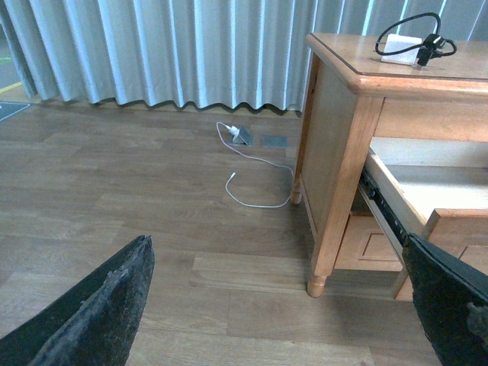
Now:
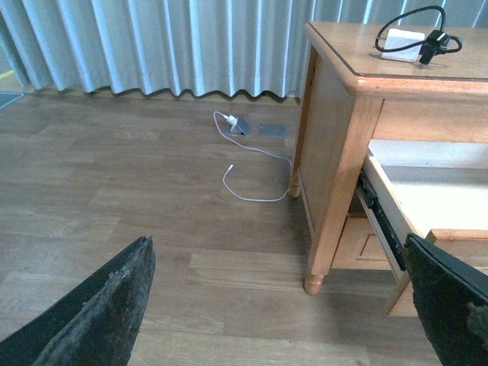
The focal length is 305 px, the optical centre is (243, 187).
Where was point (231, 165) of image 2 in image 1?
[233, 173]
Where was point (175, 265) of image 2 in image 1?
[178, 268]
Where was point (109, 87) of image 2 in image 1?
[114, 98]
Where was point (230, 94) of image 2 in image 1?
[232, 106]
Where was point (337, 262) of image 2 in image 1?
[340, 262]
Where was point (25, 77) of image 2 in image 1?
[32, 88]
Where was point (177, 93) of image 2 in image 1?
[180, 105]
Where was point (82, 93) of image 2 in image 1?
[88, 104]
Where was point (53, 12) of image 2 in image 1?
[63, 26]
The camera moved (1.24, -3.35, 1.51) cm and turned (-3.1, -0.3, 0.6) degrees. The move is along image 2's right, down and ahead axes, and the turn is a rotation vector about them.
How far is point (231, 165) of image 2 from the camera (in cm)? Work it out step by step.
In image 1: (233, 173)
Lens distortion: small
With the camera's turn undone = (233, 173) rotated by (3.1, 0.3, -0.6) degrees = (234, 157)
Disparity in y = 157 - 165 = -8 px, too small to triangulate
Depth by eye ≈ 115.1 cm
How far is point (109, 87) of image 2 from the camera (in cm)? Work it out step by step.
In image 1: (114, 98)
Lens distortion: small
With the camera's turn undone = (114, 98) rotated by (3.1, 0.3, -0.6) degrees = (113, 81)
Disparity in y = 81 - 87 = -6 px, too small to triangulate
Depth by eye ≈ 169.9 cm
